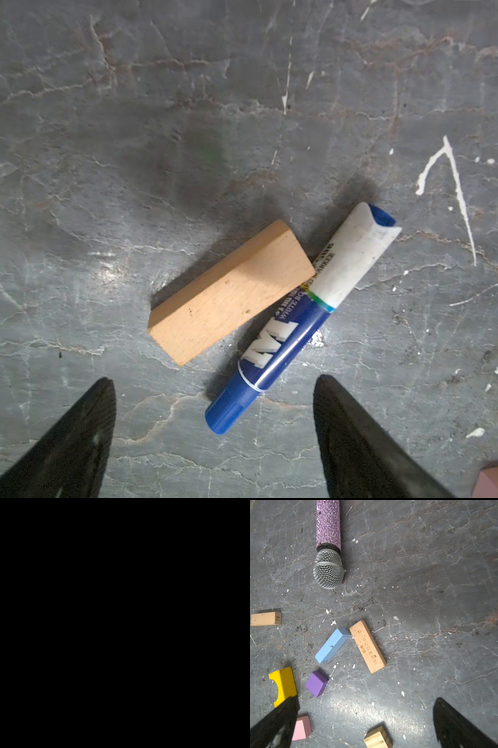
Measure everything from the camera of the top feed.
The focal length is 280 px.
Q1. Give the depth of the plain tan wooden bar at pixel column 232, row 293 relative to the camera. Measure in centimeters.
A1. The depth is 12.3 centimeters.

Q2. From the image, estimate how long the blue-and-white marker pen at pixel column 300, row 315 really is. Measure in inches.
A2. Somewhere around 5.2 inches.

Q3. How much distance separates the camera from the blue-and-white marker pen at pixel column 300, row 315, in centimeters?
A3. About 12.9 centimeters.

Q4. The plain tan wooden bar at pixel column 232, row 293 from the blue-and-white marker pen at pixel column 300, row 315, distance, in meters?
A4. About 0.034 meters apart.

